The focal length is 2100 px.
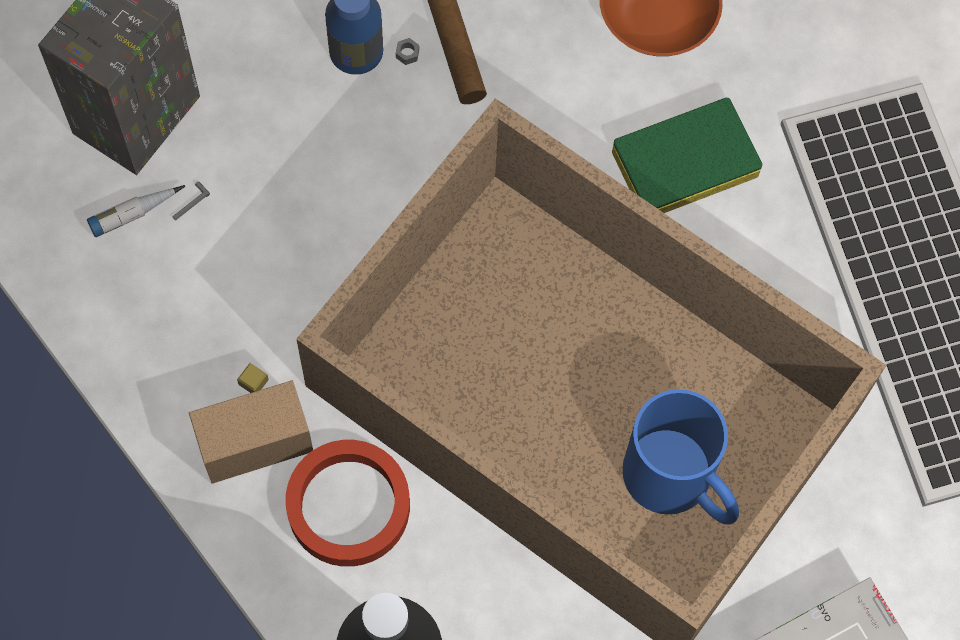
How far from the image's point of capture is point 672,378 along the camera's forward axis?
1.756 meters

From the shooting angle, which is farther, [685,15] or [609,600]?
[685,15]

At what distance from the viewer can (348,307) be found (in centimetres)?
166.1

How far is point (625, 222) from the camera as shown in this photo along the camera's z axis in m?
1.710

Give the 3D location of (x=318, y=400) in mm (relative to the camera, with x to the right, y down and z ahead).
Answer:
(-134, 67, 1747)

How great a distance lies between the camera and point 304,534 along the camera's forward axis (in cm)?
168.4

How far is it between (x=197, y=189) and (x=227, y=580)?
0.344 meters

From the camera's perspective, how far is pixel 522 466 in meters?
1.728

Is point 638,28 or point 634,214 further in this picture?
point 638,28

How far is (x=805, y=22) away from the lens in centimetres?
187.4

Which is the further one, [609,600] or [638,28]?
[638,28]

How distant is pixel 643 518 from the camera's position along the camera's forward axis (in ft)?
5.626

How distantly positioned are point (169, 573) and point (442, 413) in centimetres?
100.1

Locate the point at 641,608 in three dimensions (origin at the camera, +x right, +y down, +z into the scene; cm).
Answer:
(12.5, 22.3, 162.4)

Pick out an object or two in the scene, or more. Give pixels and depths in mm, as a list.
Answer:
- box (251, 431): 1673 mm

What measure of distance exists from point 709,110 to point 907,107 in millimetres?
174

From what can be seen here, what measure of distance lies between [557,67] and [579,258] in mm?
183

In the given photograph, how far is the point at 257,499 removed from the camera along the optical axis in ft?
5.635
